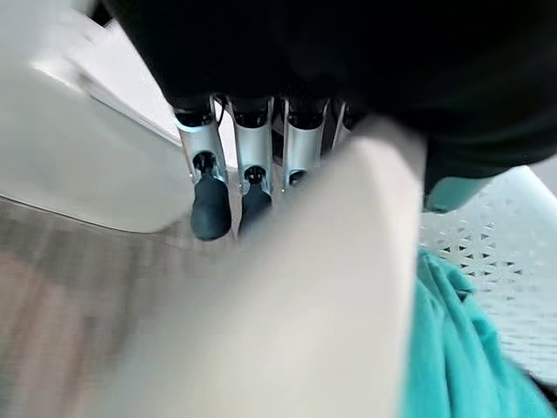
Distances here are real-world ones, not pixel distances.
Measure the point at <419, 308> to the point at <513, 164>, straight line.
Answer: 5.3 centimetres
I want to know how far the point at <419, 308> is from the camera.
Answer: 9.6 centimetres
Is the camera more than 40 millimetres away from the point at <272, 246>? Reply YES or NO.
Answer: YES
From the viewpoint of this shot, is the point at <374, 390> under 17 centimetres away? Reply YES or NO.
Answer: YES
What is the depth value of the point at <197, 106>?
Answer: 9.4 centimetres
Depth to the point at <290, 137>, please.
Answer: 10.8 centimetres
